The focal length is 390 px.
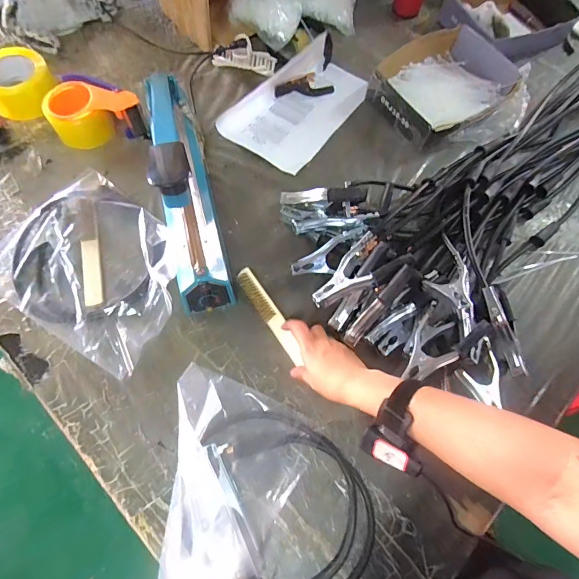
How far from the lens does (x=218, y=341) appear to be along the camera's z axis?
56.9 centimetres

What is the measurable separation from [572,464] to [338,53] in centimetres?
82.9

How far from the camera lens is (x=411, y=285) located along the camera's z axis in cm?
56.7

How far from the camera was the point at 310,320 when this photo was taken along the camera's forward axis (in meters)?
0.573

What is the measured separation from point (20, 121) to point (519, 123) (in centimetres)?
93.4

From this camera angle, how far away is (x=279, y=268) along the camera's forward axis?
624mm

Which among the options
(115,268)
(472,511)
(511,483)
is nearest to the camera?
(511,483)

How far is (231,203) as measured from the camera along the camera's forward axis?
2.161 feet

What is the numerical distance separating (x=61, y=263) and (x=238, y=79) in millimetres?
492

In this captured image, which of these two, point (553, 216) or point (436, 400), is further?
point (553, 216)

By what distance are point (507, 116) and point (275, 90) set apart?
45.4 cm

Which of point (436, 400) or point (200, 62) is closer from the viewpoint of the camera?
point (436, 400)

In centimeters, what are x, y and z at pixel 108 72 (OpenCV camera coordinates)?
(-36.0, -43.1, 76.8)

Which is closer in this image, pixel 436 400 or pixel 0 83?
pixel 436 400

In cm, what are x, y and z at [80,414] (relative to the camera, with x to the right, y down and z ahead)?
(-28.1, 16.8, 52.0)

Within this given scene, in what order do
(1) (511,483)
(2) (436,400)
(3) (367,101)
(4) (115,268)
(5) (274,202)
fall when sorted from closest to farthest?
(1) (511,483) < (2) (436,400) < (4) (115,268) < (5) (274,202) < (3) (367,101)

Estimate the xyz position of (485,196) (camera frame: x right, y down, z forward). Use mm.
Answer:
(323, -153, 639)

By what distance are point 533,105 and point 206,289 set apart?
2.406 ft

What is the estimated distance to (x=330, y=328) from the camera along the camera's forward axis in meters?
0.575

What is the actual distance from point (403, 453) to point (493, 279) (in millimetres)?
355

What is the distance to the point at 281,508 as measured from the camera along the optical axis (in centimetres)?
48.7

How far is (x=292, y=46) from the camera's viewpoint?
2.651ft

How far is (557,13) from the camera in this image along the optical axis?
32.40 inches
